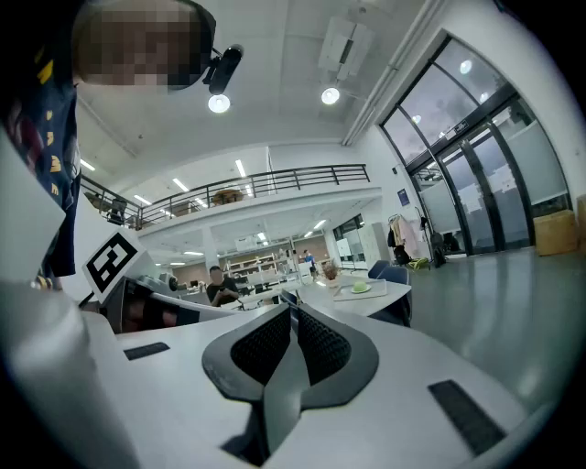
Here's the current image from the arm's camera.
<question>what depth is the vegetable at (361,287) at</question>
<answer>904 mm.</answer>
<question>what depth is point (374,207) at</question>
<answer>4560 mm.</answer>
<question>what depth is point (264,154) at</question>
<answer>5029 mm.</answer>
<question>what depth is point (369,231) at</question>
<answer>4430 mm.</answer>
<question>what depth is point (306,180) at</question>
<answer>3968 mm.</answer>
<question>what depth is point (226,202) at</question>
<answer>3805 mm.</answer>
